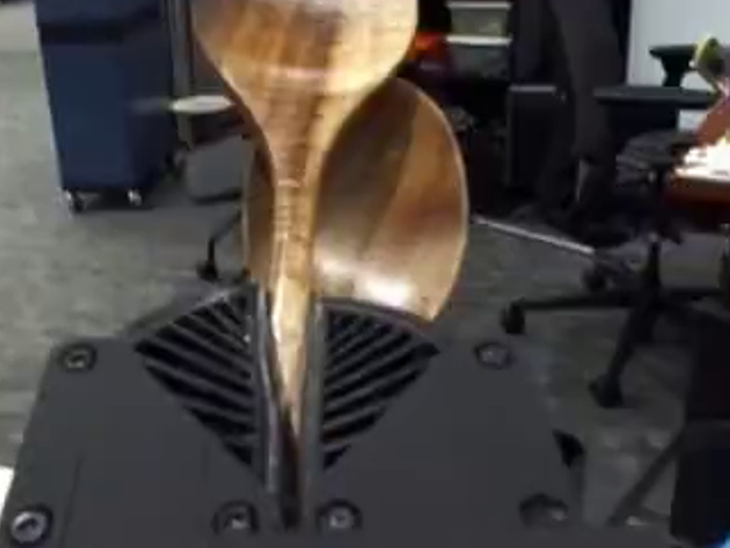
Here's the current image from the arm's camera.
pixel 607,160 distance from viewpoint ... 2.04 m.
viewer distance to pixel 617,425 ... 2.20 m.
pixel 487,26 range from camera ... 3.72 m.
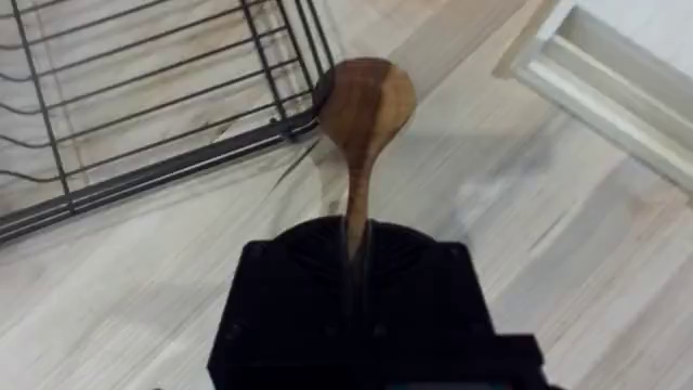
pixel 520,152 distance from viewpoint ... 0.31 m.
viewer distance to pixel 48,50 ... 0.32 m.
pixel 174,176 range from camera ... 0.30 m.
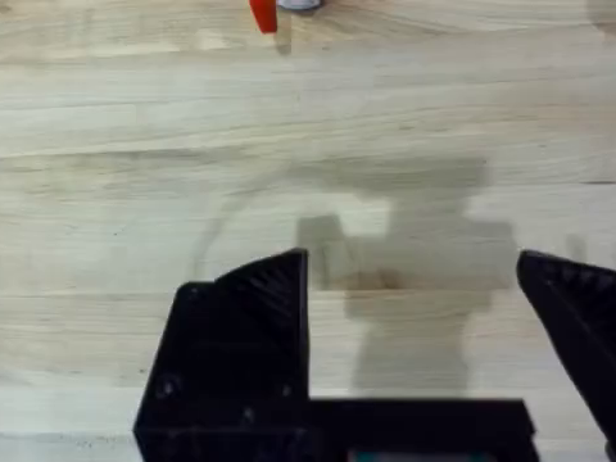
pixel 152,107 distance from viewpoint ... 0.45 m.
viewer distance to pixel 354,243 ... 0.43 m.
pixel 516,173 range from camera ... 0.42 m.
